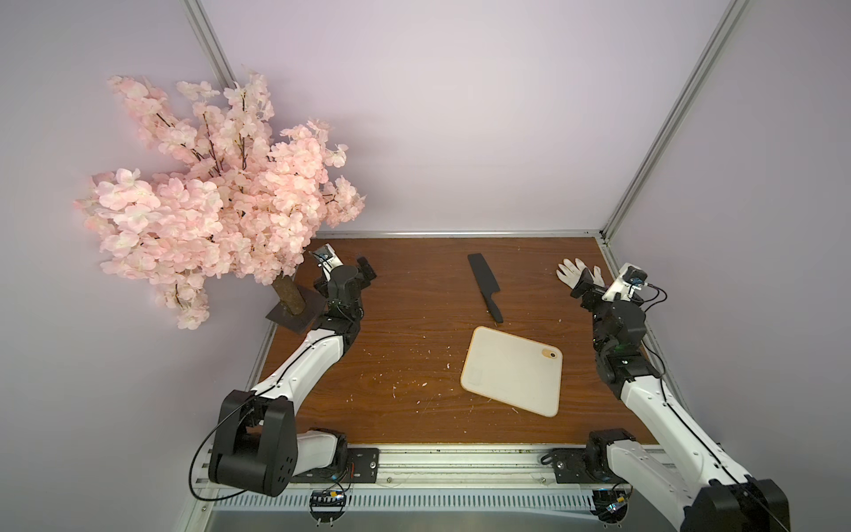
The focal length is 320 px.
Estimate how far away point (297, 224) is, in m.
0.628
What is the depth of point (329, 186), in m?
0.813
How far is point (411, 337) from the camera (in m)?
0.965
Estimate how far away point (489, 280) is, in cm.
109.7
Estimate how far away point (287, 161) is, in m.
0.644
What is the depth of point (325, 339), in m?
0.583
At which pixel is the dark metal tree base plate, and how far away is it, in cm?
(280, 315), 102.4 cm
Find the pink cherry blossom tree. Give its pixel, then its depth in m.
(275, 189), 0.652 m
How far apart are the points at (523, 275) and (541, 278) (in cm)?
6.9
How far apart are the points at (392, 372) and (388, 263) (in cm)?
46.4
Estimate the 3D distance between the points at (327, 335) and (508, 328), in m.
0.575
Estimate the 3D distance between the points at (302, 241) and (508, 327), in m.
0.637
